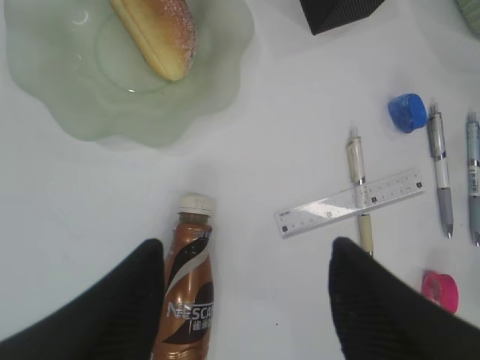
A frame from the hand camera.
Input: How wide is the white cap, for grasping purposes? (in centimeters)
Output: 1.9 cm
Input: From end to end, how long is the white cap? (in centimeters)
Output: 3.4 cm
